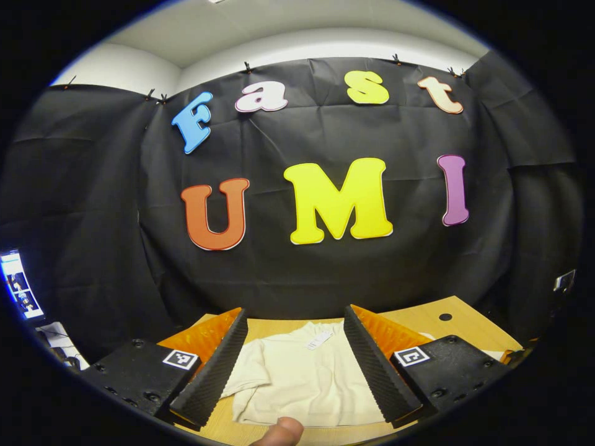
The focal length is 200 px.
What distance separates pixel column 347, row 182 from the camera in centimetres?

61.6

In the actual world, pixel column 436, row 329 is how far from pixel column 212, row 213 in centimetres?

92.1

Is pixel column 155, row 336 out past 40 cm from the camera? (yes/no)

yes

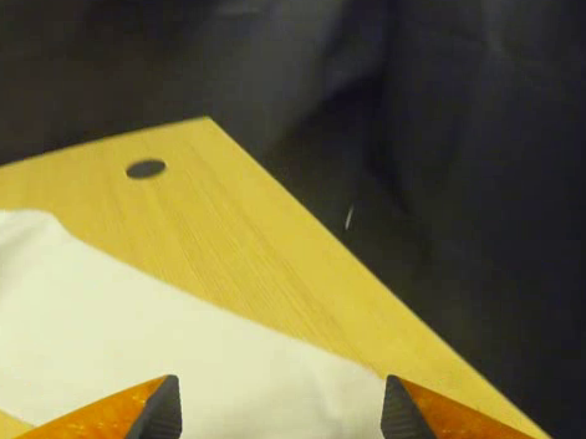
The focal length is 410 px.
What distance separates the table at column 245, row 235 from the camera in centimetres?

38.8

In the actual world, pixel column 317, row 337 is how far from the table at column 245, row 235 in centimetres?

15.0

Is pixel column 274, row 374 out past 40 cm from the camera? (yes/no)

no

